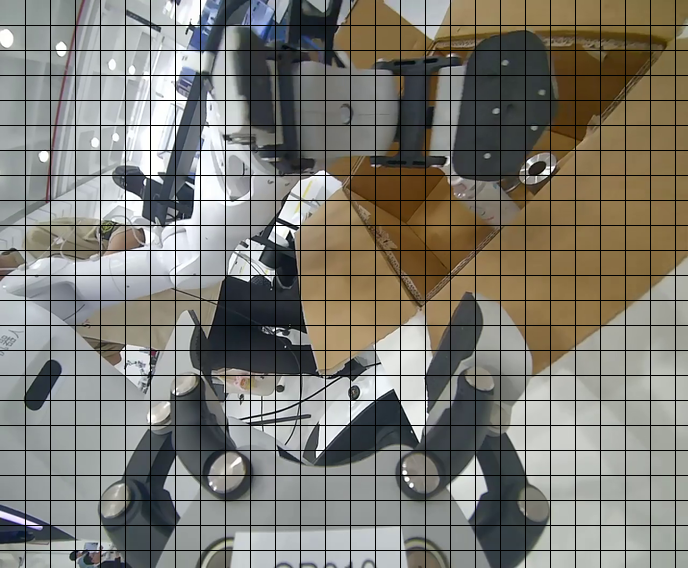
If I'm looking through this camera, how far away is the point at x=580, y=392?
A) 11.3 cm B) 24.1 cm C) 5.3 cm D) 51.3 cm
B
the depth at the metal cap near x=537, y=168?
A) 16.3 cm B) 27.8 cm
B
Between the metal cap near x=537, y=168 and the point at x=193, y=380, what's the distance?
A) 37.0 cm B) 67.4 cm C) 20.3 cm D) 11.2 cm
A
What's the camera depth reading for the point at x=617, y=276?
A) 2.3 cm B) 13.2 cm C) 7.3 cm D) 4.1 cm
B
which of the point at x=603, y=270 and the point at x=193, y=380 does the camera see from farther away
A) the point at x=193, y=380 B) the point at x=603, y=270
B
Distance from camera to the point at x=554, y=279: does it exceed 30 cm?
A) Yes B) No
B
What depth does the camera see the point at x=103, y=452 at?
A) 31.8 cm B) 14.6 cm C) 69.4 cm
A
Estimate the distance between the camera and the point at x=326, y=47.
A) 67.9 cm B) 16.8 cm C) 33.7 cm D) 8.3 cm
B
